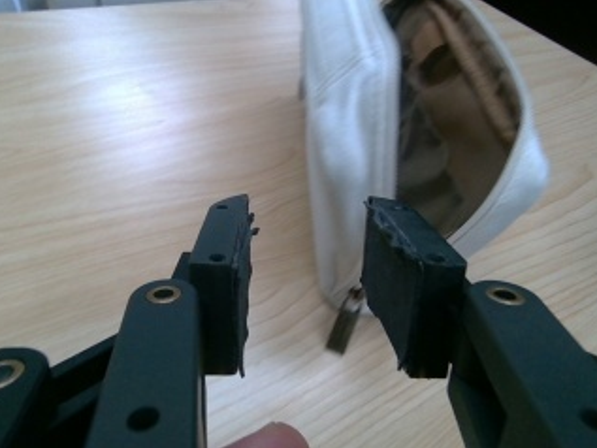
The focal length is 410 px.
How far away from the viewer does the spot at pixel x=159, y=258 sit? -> Roughly 8.2 inches.
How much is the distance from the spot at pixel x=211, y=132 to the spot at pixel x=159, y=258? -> I'd say 4.4 inches.
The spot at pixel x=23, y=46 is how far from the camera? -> It's 12.1 inches away.
